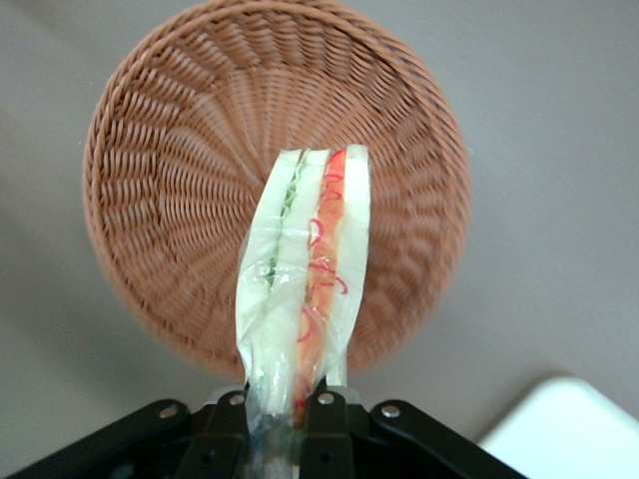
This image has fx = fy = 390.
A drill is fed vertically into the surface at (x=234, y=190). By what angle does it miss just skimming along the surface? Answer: 89 degrees
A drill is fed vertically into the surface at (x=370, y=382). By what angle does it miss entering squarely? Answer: 0 degrees
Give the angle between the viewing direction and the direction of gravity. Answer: 12 degrees
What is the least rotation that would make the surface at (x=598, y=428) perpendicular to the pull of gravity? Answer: 1 degree
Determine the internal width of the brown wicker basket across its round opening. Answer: 27.3 centimeters
